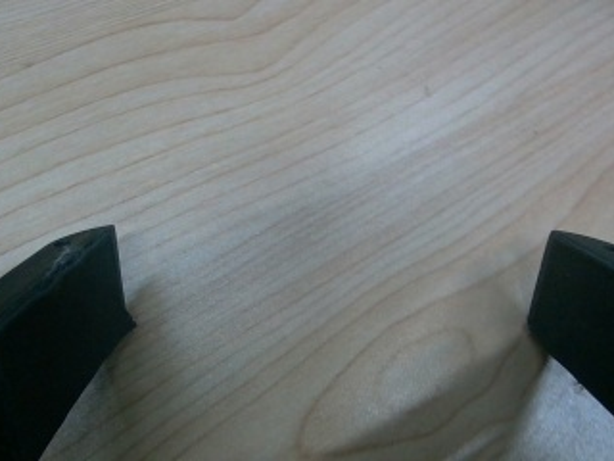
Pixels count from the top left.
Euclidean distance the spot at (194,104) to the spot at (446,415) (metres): 0.10
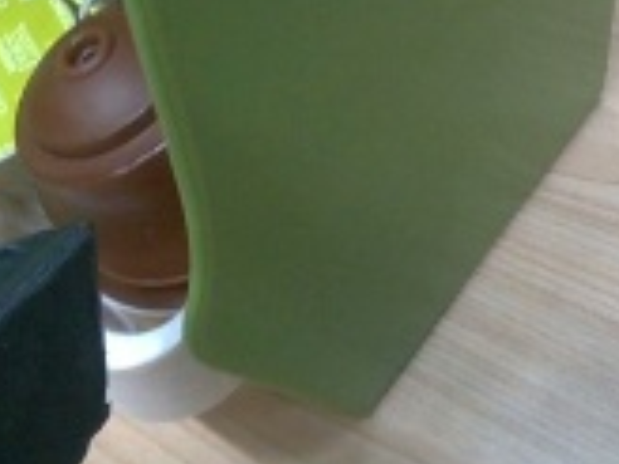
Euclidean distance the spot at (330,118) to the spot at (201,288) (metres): 0.03
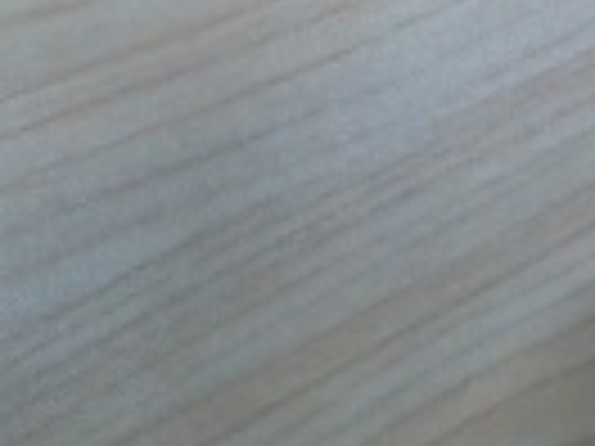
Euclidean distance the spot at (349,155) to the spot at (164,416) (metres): 0.04
